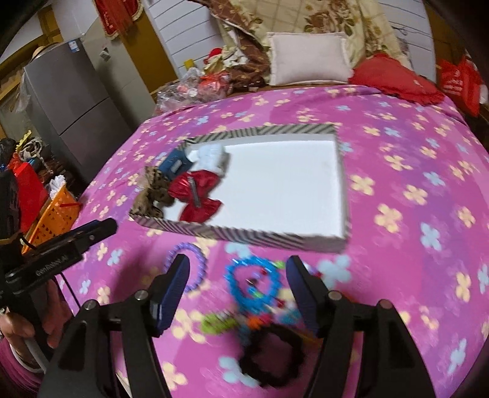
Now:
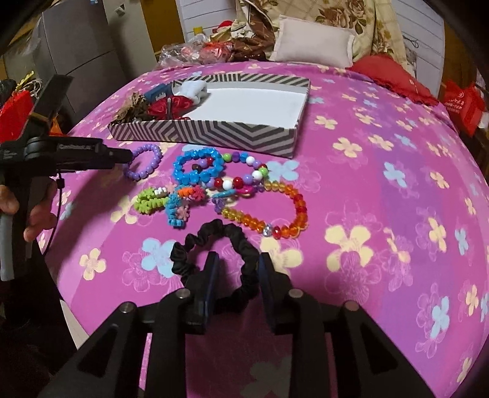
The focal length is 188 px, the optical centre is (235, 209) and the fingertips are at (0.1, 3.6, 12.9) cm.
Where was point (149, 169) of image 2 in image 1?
[197, 280]
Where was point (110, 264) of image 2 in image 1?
[190, 377]
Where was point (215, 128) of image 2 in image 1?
[263, 236]
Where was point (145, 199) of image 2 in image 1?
[210, 324]
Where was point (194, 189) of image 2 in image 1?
[261, 317]
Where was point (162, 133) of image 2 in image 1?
[199, 232]
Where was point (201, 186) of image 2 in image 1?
[266, 309]
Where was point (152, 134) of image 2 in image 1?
[186, 231]
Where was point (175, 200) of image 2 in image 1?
[247, 332]
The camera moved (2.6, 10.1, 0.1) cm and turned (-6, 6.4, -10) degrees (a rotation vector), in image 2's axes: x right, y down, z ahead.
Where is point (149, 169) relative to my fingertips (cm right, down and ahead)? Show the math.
In image 1: (197, 280)
Lens distortion: too large to triangulate
Estimated depth: about 20.7 cm
Right of the camera: about -10.5 cm
Down from the camera: about -4.9 cm
From the fingertips = (right, down, depth) - fingertips = (-10.5, -4.9, 20.7) - (0.1, 3.6, 12.9) = (-10.6, -8.5, 7.8) cm
Between the fingers? no
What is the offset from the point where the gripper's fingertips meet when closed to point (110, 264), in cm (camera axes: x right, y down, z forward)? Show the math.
In image 1: (190, 377)
Lens distortion: too large to triangulate
Estimated depth: about 14.3 cm
Right of the camera: about -11.9 cm
Down from the camera: about 5.2 cm
From the fingertips = (right, down, depth) - fingertips = (-11.9, 5.2, 14.3) - (0.1, 3.6, 12.9) = (-12.0, 1.6, 1.4) cm
Between the fingers? no
